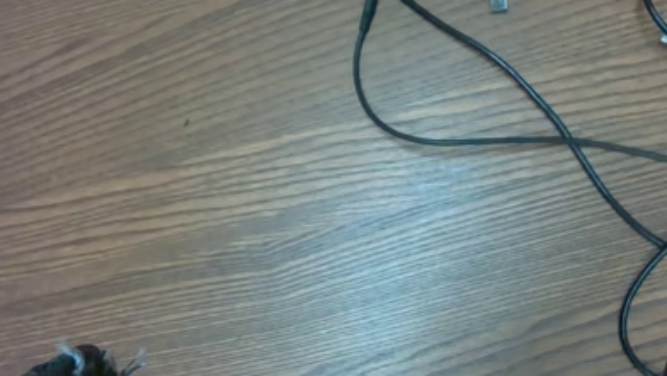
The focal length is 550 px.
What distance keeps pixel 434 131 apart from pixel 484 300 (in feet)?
0.396

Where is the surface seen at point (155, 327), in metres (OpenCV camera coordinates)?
(-0.123, 0.098, 0.405)

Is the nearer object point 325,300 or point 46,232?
point 325,300

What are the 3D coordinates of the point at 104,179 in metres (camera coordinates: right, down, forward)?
(-0.169, -0.007, 0.433)

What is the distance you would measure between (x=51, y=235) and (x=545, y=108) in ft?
1.219

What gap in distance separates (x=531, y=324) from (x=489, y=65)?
181 mm

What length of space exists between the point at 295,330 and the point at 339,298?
3.7 cm

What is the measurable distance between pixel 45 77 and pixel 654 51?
1.511 ft

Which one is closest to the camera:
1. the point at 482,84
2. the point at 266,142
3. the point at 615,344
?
the point at 615,344

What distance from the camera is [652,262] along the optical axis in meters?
0.339

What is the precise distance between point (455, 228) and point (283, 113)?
0.495 ft

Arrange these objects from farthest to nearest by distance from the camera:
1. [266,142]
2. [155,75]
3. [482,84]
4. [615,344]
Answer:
[155,75] > [266,142] > [482,84] > [615,344]

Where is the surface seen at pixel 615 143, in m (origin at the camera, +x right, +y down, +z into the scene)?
(0.192, -0.030, 0.357)

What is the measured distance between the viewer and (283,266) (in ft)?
1.289

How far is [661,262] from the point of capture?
1.114 feet

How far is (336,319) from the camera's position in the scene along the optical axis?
1.244ft

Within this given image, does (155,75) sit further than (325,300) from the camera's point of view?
Yes

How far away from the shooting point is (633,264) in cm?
34.3

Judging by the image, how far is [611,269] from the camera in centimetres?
34.6

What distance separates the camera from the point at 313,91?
0.410 m

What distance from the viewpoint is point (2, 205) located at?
17.60 inches

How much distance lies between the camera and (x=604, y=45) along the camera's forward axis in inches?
14.54
